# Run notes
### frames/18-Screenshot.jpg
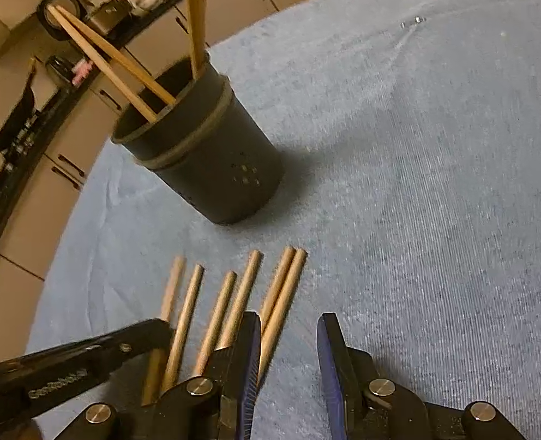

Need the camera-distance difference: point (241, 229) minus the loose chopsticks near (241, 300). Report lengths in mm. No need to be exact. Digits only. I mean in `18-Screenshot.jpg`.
38
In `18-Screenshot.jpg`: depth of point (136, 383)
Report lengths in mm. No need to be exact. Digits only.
206
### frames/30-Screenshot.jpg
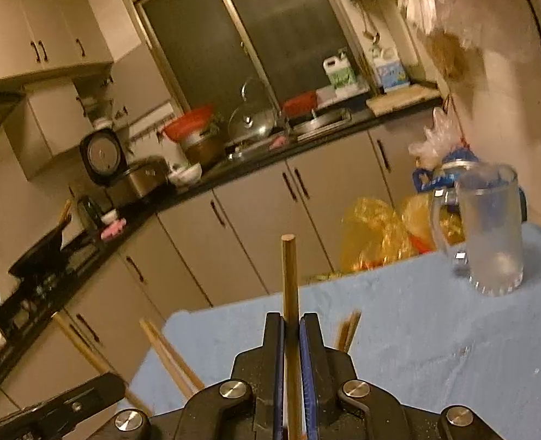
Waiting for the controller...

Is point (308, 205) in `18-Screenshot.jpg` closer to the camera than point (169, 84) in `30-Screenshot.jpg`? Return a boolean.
true
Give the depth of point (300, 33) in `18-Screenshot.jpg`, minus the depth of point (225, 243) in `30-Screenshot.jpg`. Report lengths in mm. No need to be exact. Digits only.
-1257
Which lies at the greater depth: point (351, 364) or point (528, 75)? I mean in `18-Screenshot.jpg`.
point (528, 75)
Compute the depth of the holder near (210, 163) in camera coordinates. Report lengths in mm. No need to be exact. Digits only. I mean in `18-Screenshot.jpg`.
197
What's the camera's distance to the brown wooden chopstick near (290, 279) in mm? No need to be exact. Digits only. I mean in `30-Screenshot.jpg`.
115
